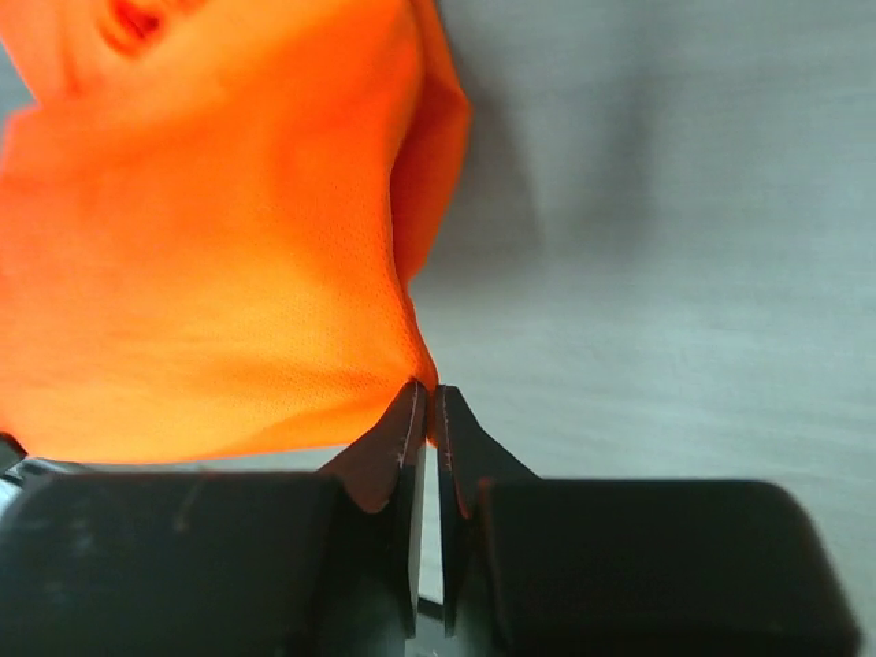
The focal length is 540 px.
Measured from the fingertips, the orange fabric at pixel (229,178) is 10 centimetres away.
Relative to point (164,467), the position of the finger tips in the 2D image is higher.
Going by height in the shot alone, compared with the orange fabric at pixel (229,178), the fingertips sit lower.
